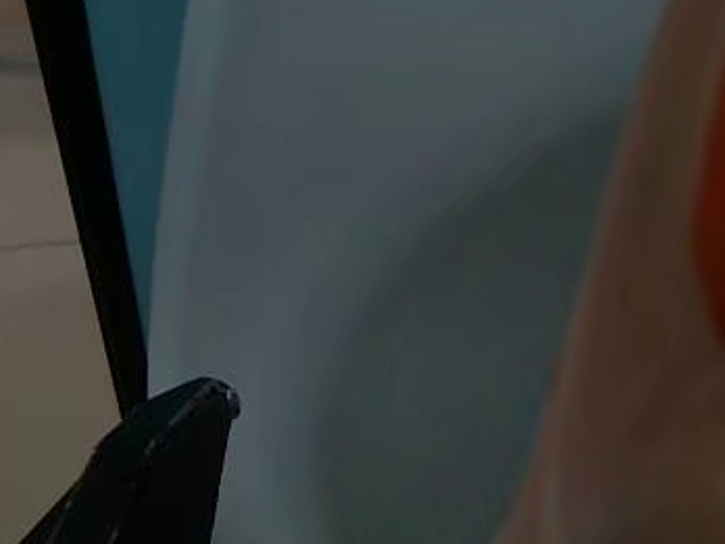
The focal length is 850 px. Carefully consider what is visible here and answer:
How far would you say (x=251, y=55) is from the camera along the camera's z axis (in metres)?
0.401

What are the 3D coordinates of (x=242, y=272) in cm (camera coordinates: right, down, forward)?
(-6.1, 0.1, 44.0)

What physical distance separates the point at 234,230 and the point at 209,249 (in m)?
0.016

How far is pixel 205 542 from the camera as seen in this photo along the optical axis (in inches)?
3.93

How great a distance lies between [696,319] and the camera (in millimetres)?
117

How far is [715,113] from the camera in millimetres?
107

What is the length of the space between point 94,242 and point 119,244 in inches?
0.84

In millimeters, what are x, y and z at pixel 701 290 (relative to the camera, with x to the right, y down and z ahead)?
(47, 3, 115)

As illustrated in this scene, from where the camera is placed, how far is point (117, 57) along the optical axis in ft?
1.631

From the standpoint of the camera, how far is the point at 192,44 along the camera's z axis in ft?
1.283

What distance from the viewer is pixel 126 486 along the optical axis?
0.267 ft

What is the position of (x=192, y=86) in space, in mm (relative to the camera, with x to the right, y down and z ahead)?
(-77, -84, 398)

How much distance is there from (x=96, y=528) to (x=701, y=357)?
83 millimetres

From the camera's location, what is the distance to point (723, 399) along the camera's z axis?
10.8cm

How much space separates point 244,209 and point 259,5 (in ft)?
0.318

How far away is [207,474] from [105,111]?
18.06 inches

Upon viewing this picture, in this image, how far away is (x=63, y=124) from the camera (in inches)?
21.51
